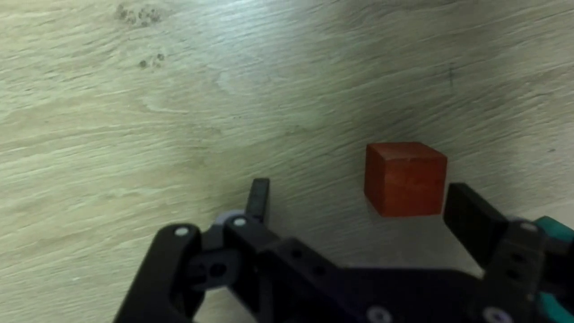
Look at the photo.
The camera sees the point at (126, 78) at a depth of 8 inches.
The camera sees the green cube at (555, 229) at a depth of 10 inches.
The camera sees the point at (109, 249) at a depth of 9 inches.
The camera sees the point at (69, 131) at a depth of 8 inches.
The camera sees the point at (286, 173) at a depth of 9 inches.
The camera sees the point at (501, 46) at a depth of 9 inches.
